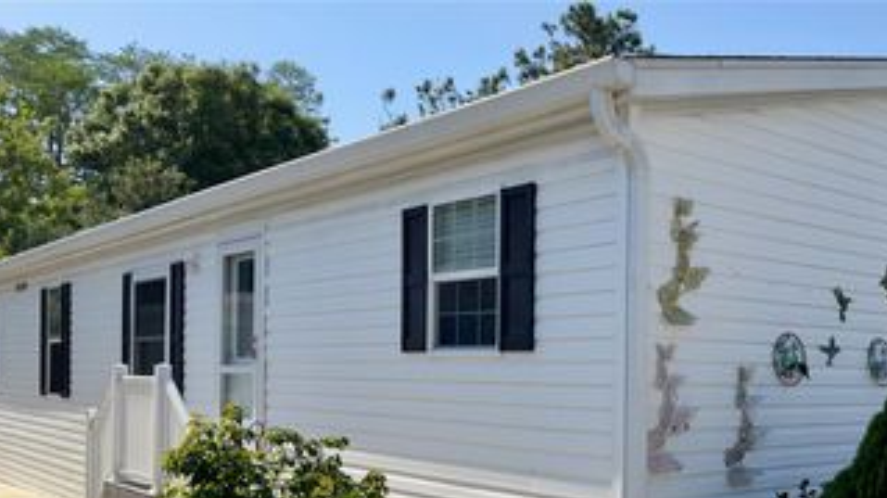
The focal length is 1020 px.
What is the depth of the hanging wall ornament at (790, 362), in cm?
595.7
